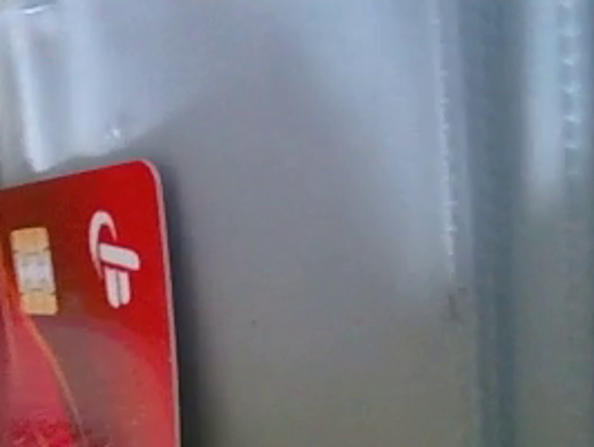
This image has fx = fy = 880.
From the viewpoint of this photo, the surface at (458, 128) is 8.6 cm away.
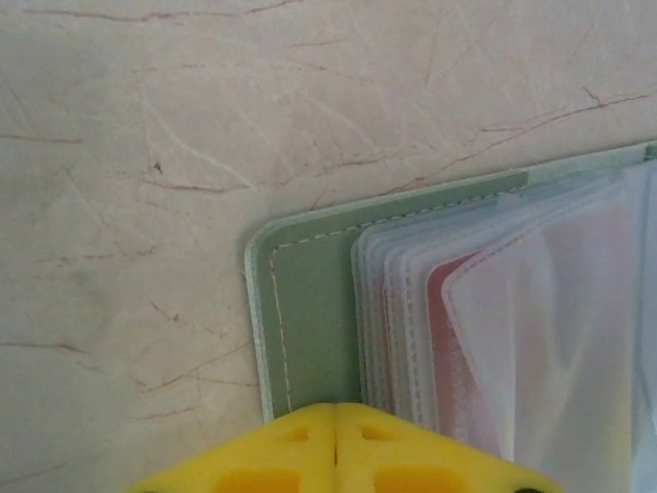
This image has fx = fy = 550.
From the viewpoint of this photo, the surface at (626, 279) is 13.6 cm away.
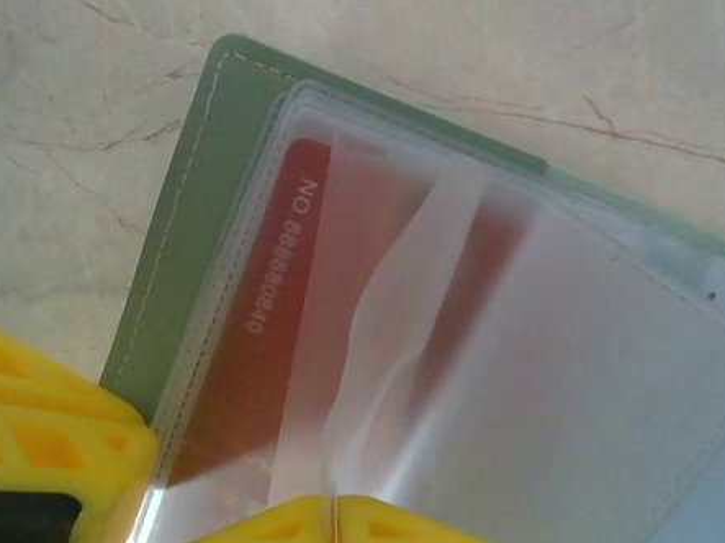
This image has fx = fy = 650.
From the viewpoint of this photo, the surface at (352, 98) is 11.1 cm away.
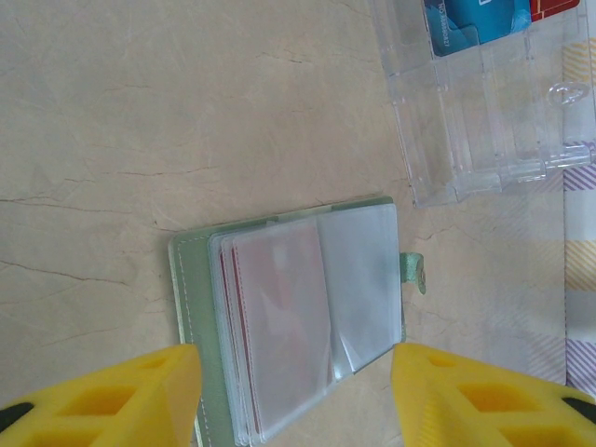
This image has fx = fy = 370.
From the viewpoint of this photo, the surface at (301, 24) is 20.3 cm away.
